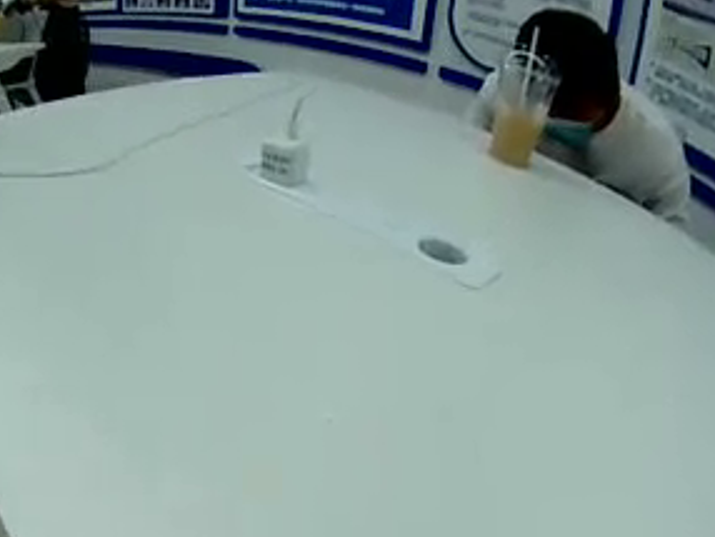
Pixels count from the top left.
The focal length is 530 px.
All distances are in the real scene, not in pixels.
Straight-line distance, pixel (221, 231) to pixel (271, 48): 260.5 centimetres.
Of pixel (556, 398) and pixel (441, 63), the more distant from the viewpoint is pixel (441, 63).
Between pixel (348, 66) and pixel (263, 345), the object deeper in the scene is pixel (348, 66).
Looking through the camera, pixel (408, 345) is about 30.5 centimetres away.
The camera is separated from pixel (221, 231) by 38.8 centimetres.
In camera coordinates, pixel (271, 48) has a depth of 269.0 centimetres.
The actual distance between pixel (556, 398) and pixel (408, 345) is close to 9.6 centimetres.
